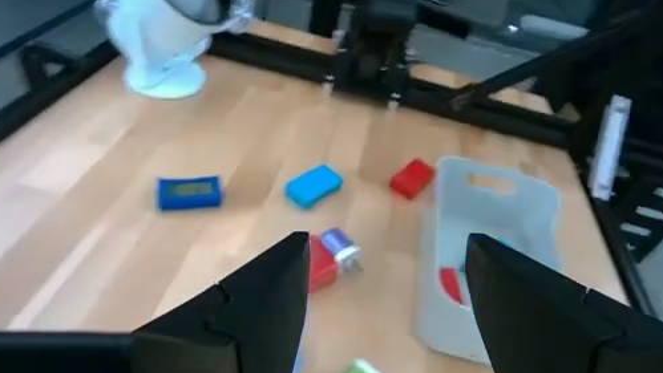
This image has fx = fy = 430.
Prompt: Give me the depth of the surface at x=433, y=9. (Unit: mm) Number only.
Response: 917

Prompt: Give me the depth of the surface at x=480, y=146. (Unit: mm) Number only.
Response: 654

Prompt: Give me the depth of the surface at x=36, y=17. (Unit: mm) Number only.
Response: 2437

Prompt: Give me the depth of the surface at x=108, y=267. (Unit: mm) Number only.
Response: 390

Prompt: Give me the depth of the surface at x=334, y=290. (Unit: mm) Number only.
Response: 417

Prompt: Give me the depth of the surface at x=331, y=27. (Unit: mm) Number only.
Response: 1066

